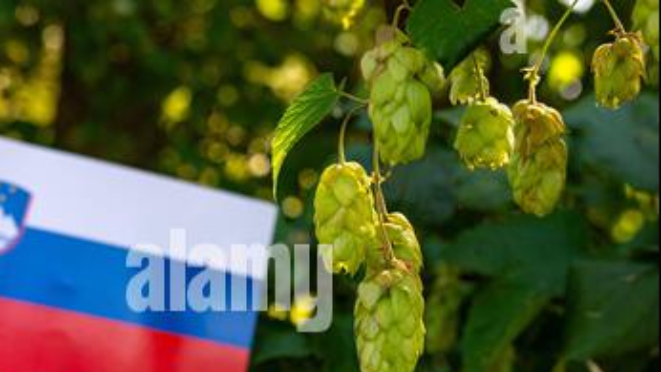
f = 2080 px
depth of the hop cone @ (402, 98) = 69cm
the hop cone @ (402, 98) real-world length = 4cm
